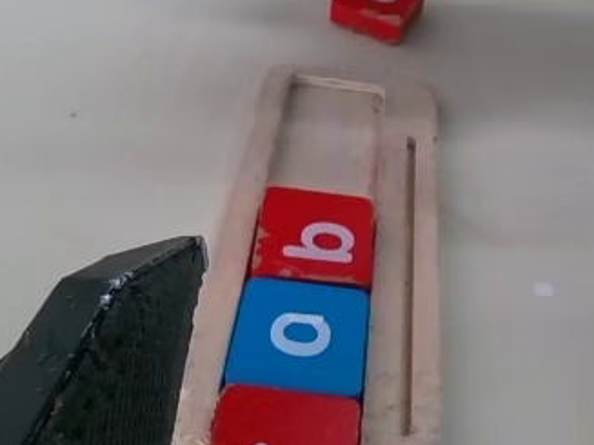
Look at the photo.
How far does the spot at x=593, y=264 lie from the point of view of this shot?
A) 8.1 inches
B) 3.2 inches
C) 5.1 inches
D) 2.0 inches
A) 8.1 inches
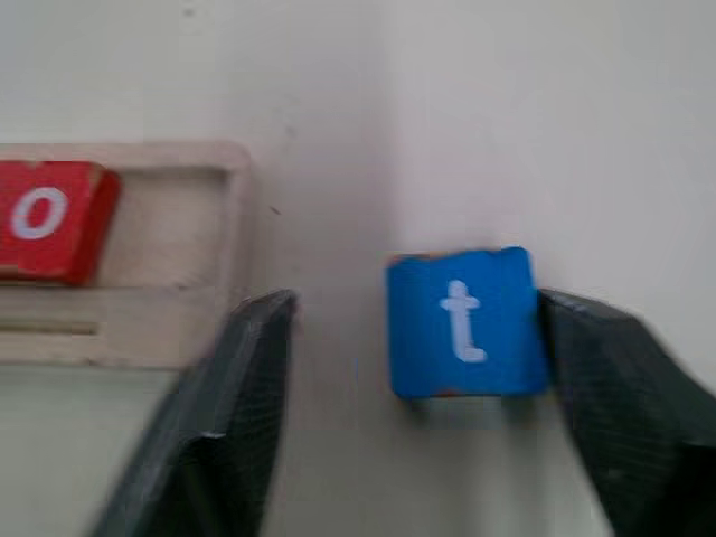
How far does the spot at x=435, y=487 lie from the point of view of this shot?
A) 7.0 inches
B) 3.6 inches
B) 3.6 inches
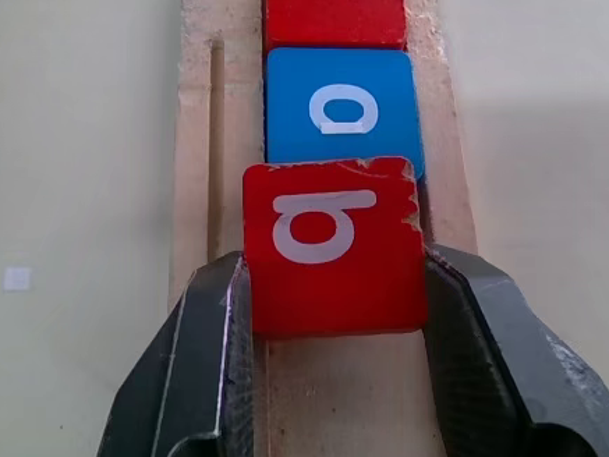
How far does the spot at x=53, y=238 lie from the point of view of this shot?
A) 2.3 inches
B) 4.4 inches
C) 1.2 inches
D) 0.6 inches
B) 4.4 inches
